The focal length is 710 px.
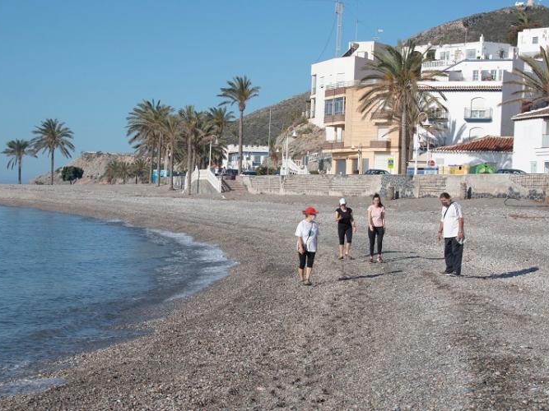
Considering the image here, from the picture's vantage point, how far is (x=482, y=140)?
53346 millimetres

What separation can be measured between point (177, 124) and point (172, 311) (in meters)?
53.7

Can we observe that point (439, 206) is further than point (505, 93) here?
No

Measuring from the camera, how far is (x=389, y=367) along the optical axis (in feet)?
27.8

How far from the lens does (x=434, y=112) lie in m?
56.5

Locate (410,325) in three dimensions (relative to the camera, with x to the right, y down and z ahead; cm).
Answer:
(207, 184, 1080)

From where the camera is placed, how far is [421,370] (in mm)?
8187

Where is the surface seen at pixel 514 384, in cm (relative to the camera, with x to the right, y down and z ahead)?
(248, 185, 731)

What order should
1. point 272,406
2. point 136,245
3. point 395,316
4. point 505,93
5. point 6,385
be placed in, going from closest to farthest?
point 272,406 < point 6,385 < point 395,316 < point 136,245 < point 505,93

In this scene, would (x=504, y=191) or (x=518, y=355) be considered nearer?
(x=518, y=355)

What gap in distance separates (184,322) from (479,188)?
23.6 m

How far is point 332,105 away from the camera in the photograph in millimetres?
63084

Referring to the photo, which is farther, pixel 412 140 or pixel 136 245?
pixel 412 140

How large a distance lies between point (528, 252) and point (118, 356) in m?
12.7

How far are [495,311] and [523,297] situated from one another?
4.83 feet

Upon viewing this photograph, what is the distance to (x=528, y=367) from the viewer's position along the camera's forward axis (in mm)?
7883

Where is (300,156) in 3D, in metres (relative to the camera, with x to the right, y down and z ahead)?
(2.71, -5.05, 72.82)

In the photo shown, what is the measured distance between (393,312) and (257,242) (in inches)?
568

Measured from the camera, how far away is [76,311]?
15.5 metres

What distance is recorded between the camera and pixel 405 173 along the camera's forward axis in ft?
133

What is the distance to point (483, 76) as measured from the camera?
204 feet

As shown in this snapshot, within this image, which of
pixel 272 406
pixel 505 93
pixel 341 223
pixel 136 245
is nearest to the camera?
pixel 272 406

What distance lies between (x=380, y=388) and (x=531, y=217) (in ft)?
67.5
